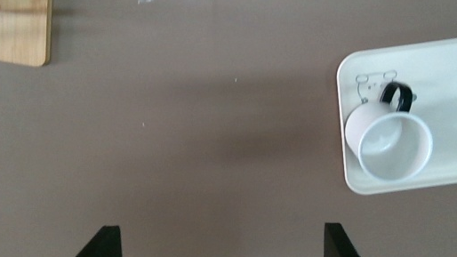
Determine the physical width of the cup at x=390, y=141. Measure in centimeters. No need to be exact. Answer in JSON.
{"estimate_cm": 9}
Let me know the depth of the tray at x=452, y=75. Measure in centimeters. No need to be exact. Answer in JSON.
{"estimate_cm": 49}
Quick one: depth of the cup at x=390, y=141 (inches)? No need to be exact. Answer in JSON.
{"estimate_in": 20}
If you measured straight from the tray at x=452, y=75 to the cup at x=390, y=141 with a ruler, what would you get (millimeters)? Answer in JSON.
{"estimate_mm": 129}
